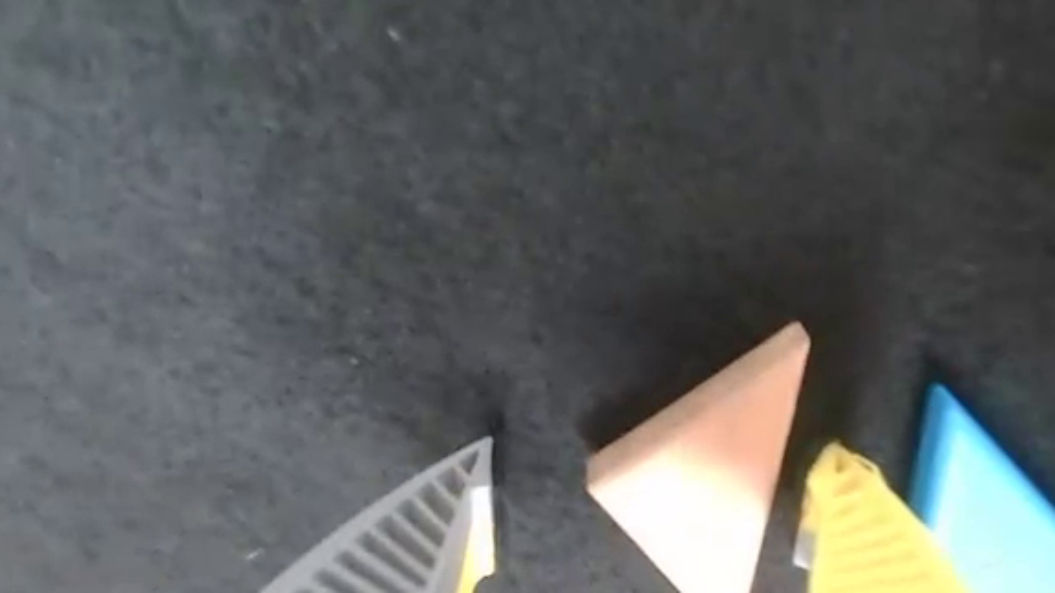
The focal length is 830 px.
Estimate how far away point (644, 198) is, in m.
0.100
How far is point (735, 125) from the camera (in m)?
0.096
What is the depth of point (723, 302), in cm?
10.5
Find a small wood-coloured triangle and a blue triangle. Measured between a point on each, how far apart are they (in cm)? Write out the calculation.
Small wood-coloured triangle: at (703, 482), depth: about 11.2 cm
Blue triangle: at (999, 526), depth: about 11.3 cm
Difference in the image plane: about 4.0 cm
Depth difference = 11.3 - 11.2 = 0.1 cm
Total distance = sqrt(difference in the image plane^2 + depth difference^2) = sqrt(4.0^2 + 0.1^2) = 4.0 cm
